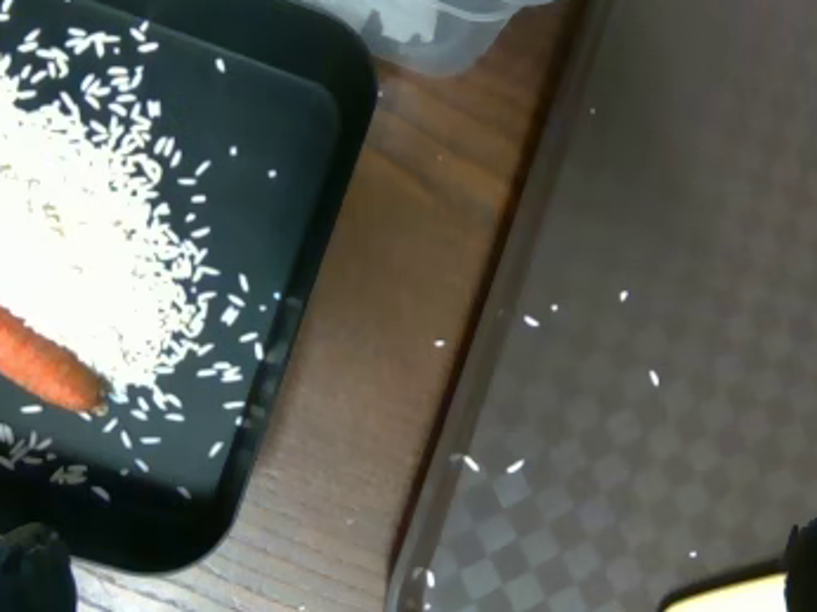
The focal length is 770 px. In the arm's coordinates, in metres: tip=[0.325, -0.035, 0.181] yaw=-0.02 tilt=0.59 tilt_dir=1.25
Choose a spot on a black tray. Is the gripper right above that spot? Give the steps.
Black tray: at (284, 105)
Going straight down, the gripper lands at: (320, 437)
Gap right in the image ≈ -0.016 m
Gap up in the image ≈ 0.123 m
Image right, in the arm's axes = (cos(yaw), sin(yaw)) = (cos(-0.02), sin(-0.02)) = (1.000, -0.020)
Image up, in the arm's axes = (-sin(yaw), cos(yaw)) = (0.020, 1.000)
Move = gap right * image right + gap up * image up = -0.016 * (1.000, -0.020) + 0.123 * (0.020, 1.000) = (-0.014, 0.123) m
Target = tip + move = (0.325, -0.035) + (-0.014, 0.123) = (0.311, 0.088) m
Distance to move = sqrt((-0.014)^2 + 0.123^2) = 0.124 m
Lined up (within 0.02 m)? 0.124 >= 0.02, so no
